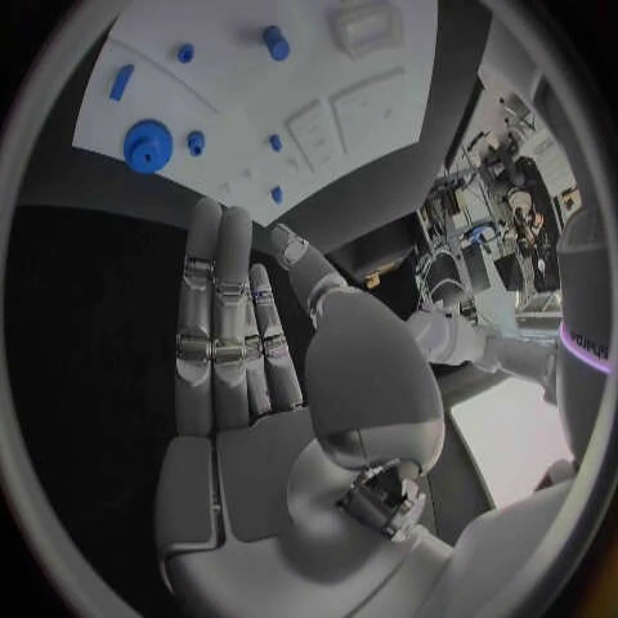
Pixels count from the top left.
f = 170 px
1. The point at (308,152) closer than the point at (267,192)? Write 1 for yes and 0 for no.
1
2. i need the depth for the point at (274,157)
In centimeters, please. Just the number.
22.9
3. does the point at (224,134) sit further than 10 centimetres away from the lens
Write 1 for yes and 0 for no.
1
